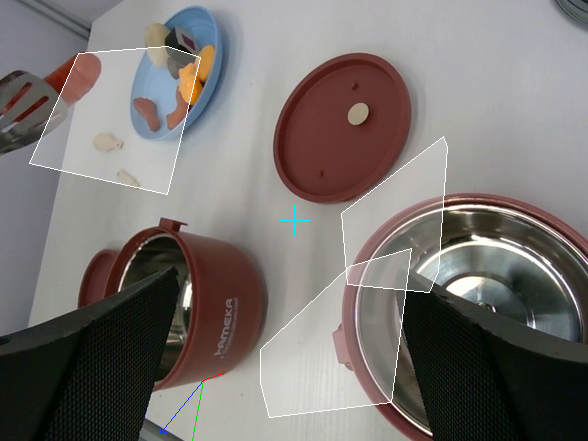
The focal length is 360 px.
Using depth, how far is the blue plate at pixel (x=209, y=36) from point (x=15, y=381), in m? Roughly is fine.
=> 0.52
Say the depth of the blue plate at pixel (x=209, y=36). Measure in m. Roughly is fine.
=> 0.49
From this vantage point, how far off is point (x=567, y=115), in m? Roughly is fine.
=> 0.24
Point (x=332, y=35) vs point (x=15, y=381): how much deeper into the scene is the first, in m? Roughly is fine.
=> 0.32
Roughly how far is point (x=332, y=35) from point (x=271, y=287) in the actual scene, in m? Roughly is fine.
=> 0.27
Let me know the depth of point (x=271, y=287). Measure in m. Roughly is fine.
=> 0.36
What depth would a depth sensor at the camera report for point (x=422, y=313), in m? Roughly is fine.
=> 0.12
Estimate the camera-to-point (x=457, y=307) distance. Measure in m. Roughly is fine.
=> 0.10
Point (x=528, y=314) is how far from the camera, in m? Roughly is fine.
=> 0.22
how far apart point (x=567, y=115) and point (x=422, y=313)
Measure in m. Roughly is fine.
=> 0.21
